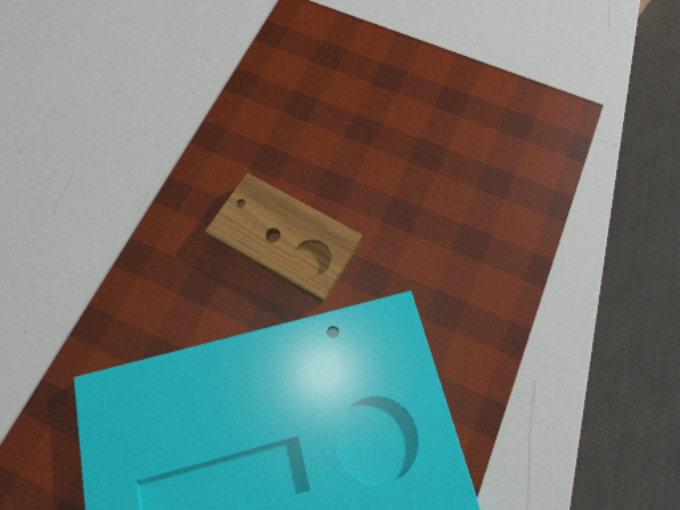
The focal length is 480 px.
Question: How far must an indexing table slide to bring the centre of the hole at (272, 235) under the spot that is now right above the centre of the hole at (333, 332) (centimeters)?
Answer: 6.3 cm

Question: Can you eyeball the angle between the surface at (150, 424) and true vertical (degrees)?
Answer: 90 degrees

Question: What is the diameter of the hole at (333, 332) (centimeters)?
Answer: 0.6 cm

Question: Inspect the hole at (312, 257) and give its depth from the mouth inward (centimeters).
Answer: 0.4 cm

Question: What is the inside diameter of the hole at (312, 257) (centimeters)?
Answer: 2.1 cm

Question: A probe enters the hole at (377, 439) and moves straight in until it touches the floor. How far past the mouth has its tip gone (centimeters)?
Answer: 0.4 cm

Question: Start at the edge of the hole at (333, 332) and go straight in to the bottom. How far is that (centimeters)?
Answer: 0.7 cm

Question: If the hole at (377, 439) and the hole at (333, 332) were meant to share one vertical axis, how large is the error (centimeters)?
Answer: 5.7 cm

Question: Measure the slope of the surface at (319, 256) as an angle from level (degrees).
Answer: 0 degrees

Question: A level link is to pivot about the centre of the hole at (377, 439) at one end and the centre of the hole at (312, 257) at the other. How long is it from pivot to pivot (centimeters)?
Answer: 9.9 cm

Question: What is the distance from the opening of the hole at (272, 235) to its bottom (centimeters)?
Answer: 0.9 cm

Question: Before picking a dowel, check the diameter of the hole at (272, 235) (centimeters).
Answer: 0.9 cm

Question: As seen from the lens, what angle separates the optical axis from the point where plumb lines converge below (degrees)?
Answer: 18 degrees

